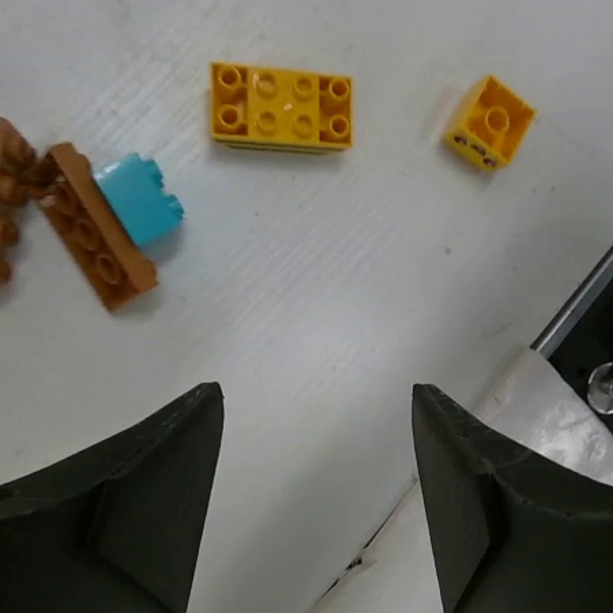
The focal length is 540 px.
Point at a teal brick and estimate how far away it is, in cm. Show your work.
Location: (139, 200)
Opposite edges: (118, 161), (165, 237)
Apparent size = √((165 - 118)² + (237 - 161)²) = 89 px
True size ≈ 3.3 cm
Depth = focal length · true size / apparent size = 540 · 3.3 / 89 = 20.0 cm
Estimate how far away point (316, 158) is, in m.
0.26
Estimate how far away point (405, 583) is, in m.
0.28
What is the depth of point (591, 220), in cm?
30.4
